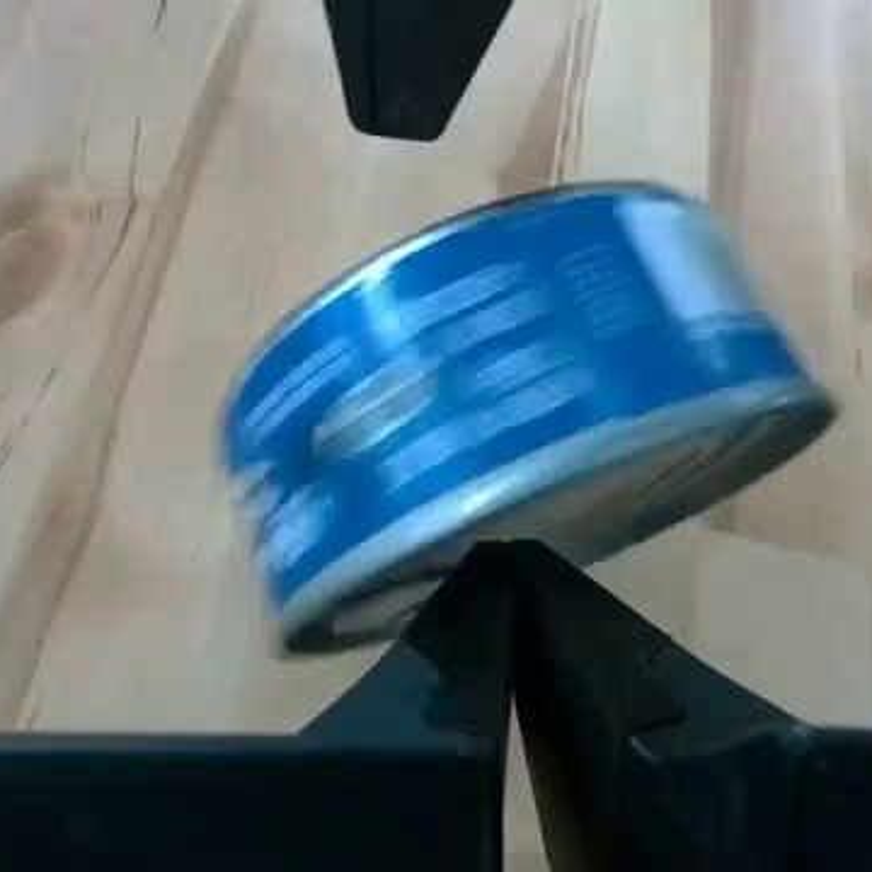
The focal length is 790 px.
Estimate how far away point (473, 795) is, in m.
0.034
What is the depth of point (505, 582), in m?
0.089
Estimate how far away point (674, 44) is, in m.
0.231
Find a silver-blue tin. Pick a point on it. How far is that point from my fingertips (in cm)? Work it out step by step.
Where the fingertips would meet: at (516, 580), depth ~ 11.0 cm
Silver-blue tin: at (531, 383), depth ~ 7.8 cm
Forward = object depth - fingertip depth = 7.8 - 11.0 = -3.2 cm
Right of the fingertips ~ -0.1 cm
Down from the fingertips ~ -2.5 cm
Distance = sqrt(forward**2 + right**2 + down**2) = sqrt((-3.2)**2 + (-0.1)**2 + (-2.5)**2) = 4.1 cm
